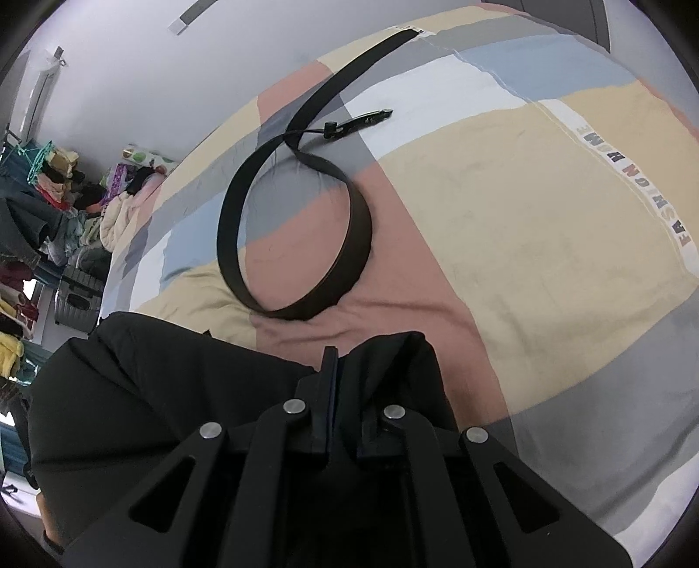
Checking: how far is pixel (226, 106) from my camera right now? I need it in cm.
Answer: 125.6 cm.
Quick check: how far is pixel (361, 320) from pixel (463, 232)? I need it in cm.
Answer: 9.6 cm.
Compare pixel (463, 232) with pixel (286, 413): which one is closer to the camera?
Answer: Pixel (286, 413).
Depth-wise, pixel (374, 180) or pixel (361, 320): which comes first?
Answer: Pixel (361, 320).
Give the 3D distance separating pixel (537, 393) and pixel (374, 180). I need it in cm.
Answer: 21.4 cm.
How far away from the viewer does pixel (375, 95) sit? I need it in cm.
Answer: 29.0 cm.
